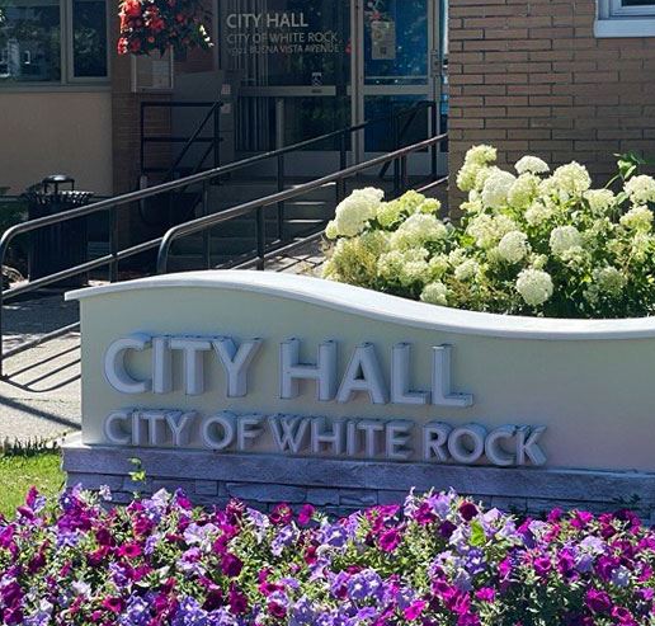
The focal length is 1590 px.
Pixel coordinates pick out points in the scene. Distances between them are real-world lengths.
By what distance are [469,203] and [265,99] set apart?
1094 centimetres

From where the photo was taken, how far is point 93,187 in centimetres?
1920

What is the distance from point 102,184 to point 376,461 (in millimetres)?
13519

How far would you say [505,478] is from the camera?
6022mm

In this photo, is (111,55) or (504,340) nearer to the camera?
(504,340)

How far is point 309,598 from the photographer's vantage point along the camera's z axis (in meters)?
5.18

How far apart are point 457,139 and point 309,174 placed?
7.89 meters

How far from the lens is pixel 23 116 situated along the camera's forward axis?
19515 mm

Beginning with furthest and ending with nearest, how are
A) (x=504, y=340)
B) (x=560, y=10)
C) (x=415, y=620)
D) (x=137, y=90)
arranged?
(x=137, y=90)
(x=560, y=10)
(x=504, y=340)
(x=415, y=620)

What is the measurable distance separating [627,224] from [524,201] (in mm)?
627

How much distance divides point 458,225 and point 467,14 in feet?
5.51

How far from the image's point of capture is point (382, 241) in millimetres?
9317

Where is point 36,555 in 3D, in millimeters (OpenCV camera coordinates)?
(-1028, 855, 5667)

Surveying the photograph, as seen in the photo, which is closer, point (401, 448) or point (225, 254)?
point (401, 448)

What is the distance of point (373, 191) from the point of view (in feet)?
31.6

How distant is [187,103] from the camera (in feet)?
63.2

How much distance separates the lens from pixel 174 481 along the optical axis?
646 cm

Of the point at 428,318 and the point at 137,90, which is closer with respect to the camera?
the point at 428,318

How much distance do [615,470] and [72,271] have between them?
6646 millimetres

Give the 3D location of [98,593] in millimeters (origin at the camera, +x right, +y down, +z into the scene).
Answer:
(-777, 951, 5448)

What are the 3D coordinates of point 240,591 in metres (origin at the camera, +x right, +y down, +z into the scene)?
(-0.29, 0.93, 5.38)

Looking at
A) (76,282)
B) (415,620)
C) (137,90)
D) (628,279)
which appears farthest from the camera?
(137,90)

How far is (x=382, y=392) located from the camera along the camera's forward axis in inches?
239
